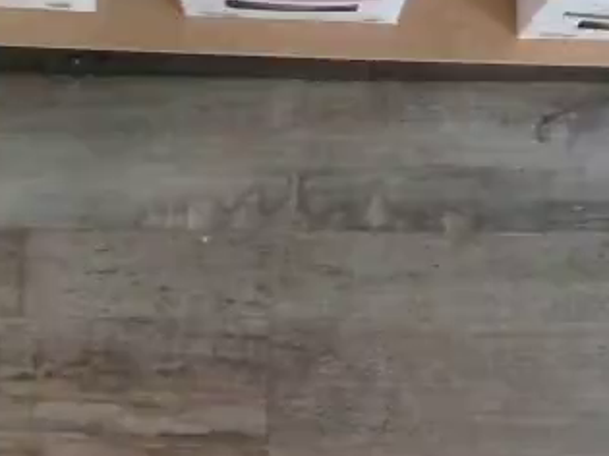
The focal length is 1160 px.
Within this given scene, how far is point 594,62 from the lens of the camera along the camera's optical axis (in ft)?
2.158

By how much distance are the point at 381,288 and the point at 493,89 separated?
0.143 metres

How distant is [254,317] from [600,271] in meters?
0.215

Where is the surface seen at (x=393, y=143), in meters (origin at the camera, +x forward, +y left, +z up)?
(0.722, -0.055, 0.052)

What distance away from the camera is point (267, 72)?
2.373 ft

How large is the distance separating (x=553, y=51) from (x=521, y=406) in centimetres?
21.5

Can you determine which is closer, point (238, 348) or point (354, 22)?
point (354, 22)

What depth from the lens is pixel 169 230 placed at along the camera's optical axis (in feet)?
2.348

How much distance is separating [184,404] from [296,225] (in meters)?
0.129

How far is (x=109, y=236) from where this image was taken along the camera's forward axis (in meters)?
0.715

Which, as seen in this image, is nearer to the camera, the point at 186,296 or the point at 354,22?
the point at 354,22

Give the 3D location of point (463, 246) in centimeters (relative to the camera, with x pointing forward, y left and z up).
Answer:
(71.6, -9.8, -1.1)

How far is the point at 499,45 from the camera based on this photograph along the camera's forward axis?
0.657 meters

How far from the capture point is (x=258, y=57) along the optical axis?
0.712m

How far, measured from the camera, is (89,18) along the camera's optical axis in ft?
2.153

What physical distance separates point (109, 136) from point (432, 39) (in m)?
0.209

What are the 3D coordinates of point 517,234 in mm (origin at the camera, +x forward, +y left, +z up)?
(717, -132, -4)

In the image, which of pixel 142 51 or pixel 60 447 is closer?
pixel 142 51

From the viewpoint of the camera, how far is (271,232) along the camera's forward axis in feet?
2.348

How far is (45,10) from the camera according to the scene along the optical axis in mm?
654

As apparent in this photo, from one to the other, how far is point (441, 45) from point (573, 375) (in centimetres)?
21.9
